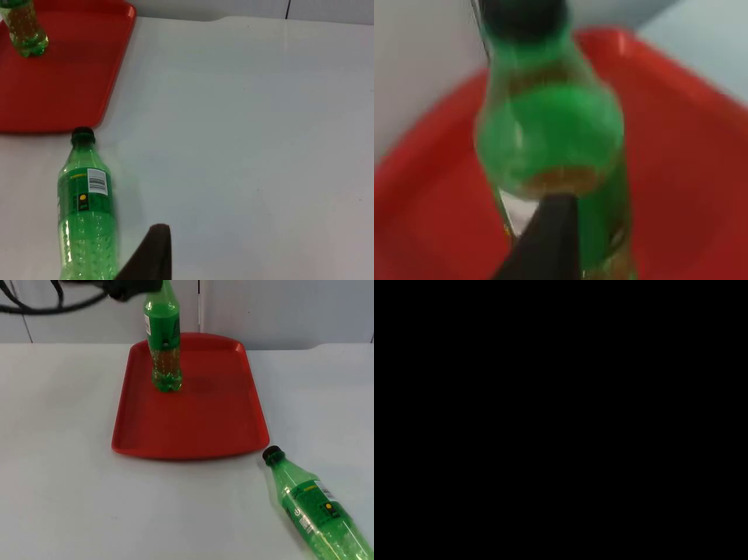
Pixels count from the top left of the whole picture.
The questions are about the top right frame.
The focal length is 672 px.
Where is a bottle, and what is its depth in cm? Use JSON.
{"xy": [552, 142], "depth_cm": 26.4}
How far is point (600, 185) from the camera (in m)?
0.276
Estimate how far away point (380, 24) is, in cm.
39.0
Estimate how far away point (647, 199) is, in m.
0.440
